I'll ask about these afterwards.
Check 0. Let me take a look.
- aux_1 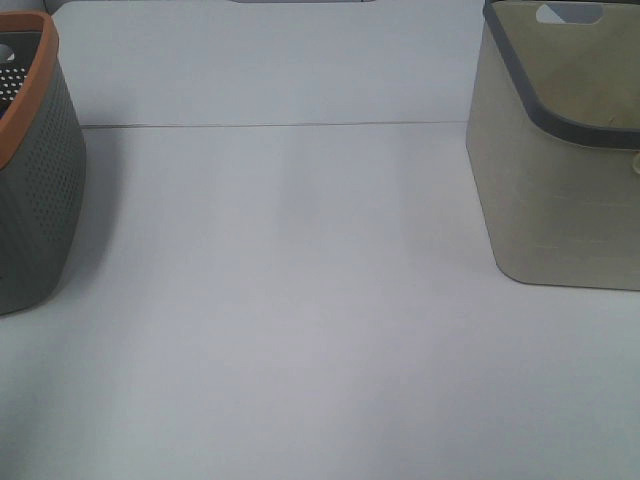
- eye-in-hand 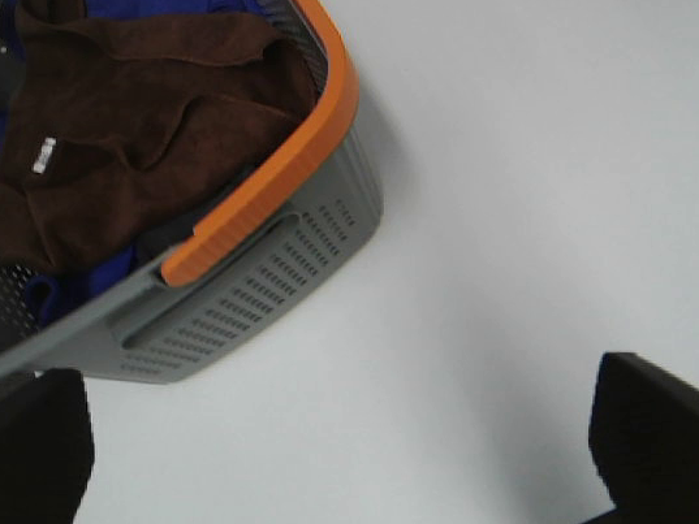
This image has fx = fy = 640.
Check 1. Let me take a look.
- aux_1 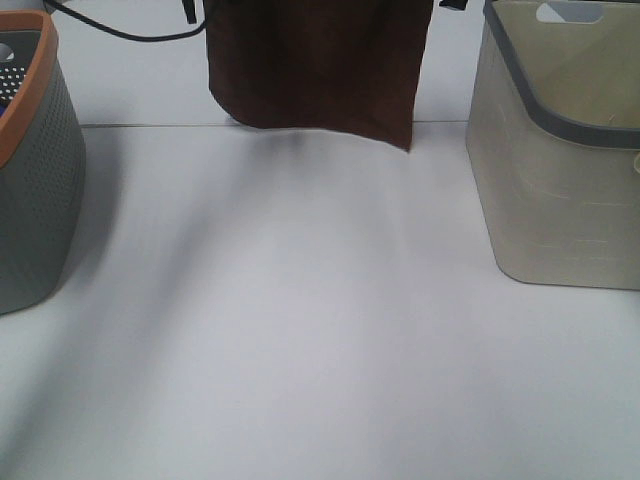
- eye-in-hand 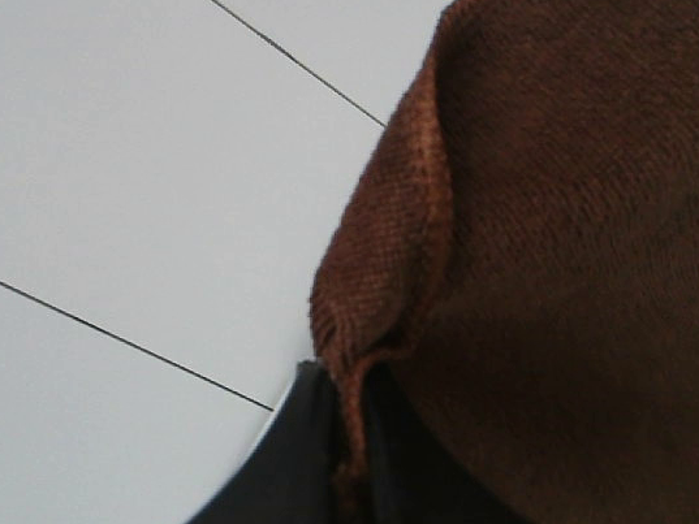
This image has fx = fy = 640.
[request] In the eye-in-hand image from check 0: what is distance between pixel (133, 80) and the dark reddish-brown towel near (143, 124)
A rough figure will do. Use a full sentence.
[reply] Measured point to point, pixel (133, 80) and the dark reddish-brown towel near (143, 124) are 45 mm apart.
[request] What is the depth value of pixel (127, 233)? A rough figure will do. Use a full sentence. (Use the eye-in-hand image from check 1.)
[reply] Pixel (127, 233) appears at a camera distance of 720 mm.
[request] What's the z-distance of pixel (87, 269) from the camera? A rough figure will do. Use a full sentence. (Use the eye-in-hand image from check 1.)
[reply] The depth of pixel (87, 269) is 714 mm.
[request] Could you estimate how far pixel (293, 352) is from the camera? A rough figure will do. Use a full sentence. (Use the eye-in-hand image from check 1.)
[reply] Pixel (293, 352) appears at a camera distance of 854 mm.
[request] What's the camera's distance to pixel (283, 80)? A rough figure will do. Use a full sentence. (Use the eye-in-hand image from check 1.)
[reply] The distance between the lens and pixel (283, 80) is 749 mm.
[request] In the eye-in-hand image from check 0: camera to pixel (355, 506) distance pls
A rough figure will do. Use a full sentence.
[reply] In camera coordinates, pixel (355, 506) has a depth of 438 mm.
